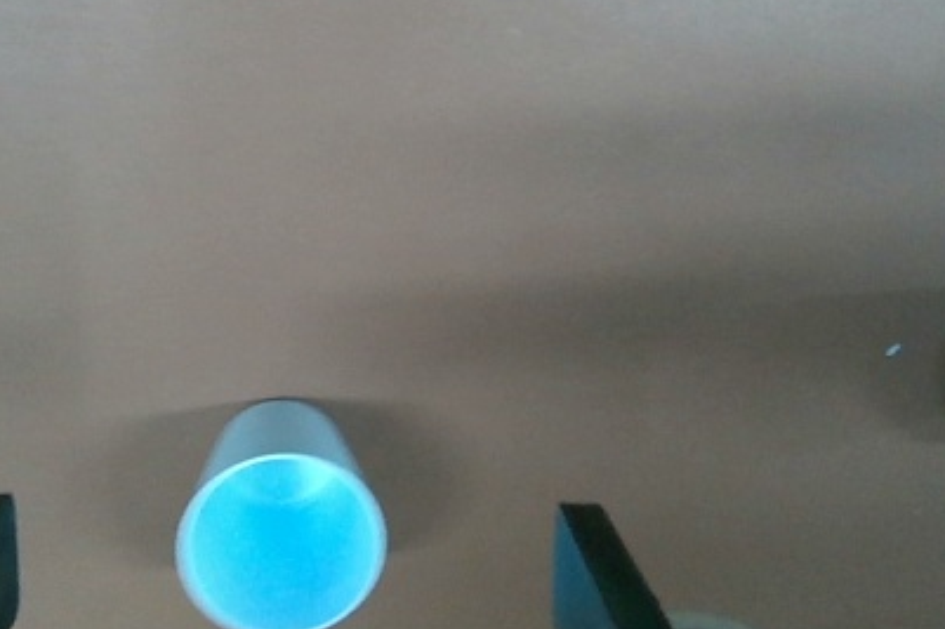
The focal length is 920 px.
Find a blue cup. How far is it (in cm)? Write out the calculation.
Location: (281, 526)
Edge pixels: (221, 433), (324, 627)
Span in the image = √((324 - 221)² + (627 - 433)²) = 220 px
True span ≈ 8.9 cm
Depth = focal length · true span / span in the image = 920 · 8.9 / 220 = 37.2 cm
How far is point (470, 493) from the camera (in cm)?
44.1
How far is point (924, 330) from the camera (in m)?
0.44
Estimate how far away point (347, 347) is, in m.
0.42
